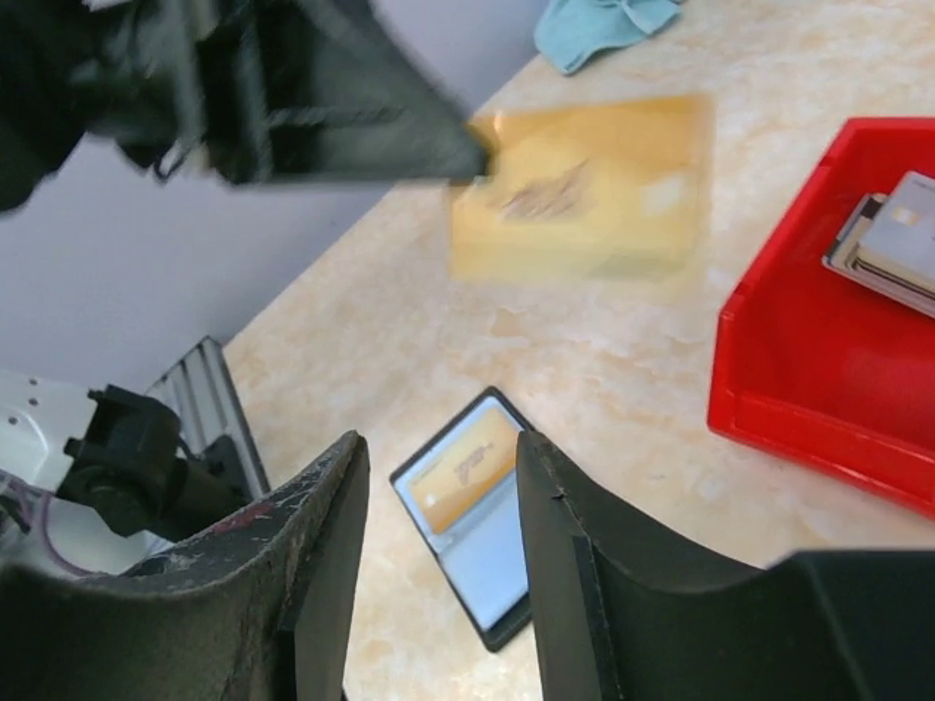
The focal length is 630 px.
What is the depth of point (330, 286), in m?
0.701
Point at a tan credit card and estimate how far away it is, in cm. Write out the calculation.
Location: (472, 463)
Endpoints: (420, 511), (515, 425)
Apparent size = sqrt((515 - 420)^2 + (511 - 425)^2) = 128 px
Physical size ≈ 8.8 cm
Depth = focal length * physical size / apparent size = 630 * 8.8 / 128 = 43.3 cm
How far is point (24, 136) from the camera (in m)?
0.263
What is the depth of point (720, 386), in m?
0.319
